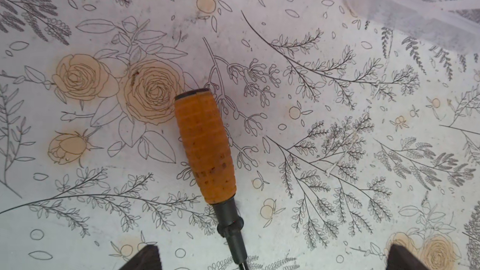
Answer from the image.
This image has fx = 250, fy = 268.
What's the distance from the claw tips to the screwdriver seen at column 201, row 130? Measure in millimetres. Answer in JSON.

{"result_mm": 79}

